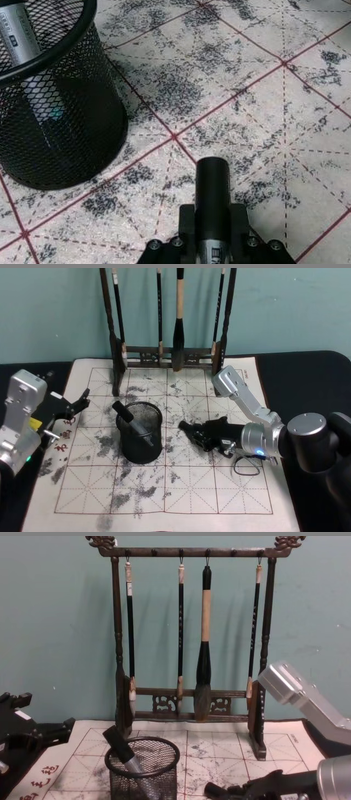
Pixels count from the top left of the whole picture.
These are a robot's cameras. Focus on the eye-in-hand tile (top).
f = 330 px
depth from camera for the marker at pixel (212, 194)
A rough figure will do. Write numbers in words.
One hundred fifty-seven millimetres.

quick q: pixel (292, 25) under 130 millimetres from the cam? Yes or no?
No.

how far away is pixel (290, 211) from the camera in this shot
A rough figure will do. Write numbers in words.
One hundred eighty-three millimetres.

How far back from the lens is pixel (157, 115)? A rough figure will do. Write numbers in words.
Two hundred twenty-four millimetres.

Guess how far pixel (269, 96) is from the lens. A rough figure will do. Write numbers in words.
Two hundred twenty-five millimetres.

